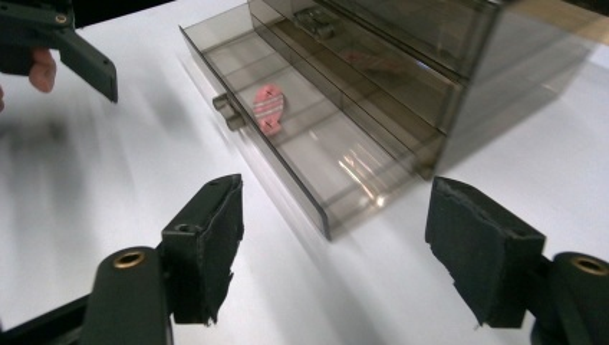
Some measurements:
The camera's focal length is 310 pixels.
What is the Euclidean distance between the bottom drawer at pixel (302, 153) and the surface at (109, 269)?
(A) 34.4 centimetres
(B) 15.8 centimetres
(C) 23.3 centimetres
B
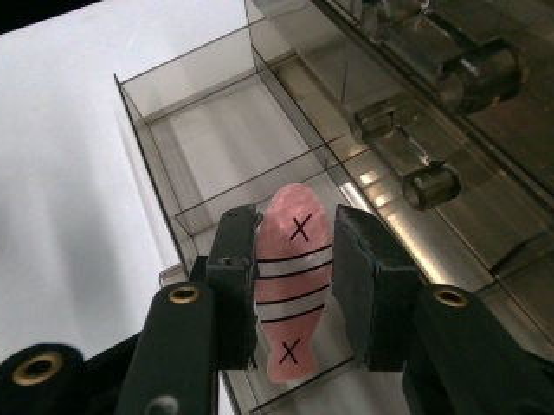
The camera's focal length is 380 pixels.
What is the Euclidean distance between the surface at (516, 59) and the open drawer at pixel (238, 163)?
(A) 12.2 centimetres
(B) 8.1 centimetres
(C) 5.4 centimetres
A
